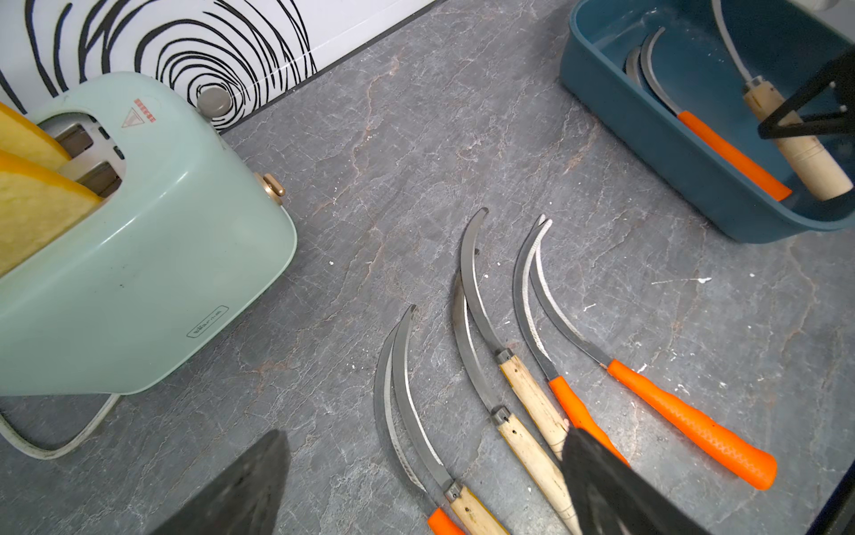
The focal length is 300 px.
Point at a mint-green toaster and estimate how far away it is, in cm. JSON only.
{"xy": [114, 303], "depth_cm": 20.2}
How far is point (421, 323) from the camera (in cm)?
32.1
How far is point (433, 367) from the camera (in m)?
0.307
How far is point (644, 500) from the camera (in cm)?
6.4
